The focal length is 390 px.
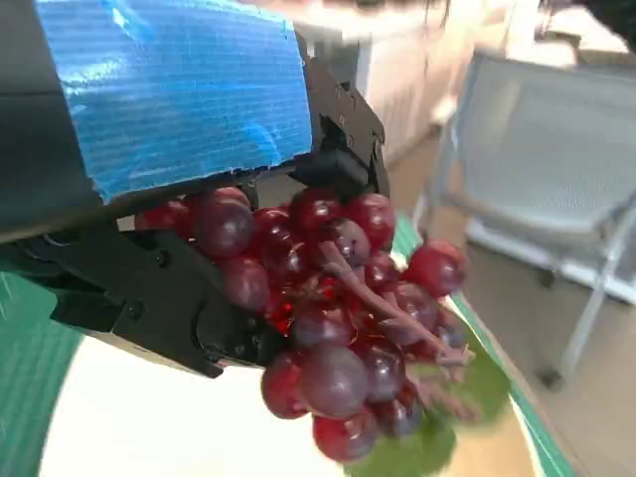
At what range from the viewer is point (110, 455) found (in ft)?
0.669

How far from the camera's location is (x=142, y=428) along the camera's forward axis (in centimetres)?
22.4

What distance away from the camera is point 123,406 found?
0.224 meters

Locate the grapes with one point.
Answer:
[337,328]

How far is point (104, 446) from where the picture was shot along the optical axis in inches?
8.05

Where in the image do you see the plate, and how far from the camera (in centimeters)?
(148, 417), 22.9 centimeters

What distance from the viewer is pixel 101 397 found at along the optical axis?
8.53 inches

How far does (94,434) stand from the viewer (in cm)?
20.4

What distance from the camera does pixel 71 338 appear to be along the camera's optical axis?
0.291 meters

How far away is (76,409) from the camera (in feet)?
0.660

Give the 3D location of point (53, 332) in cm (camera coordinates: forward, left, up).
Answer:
(29.2, 20.0, -6.9)

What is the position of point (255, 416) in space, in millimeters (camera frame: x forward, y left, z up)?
(242, 38, -110)
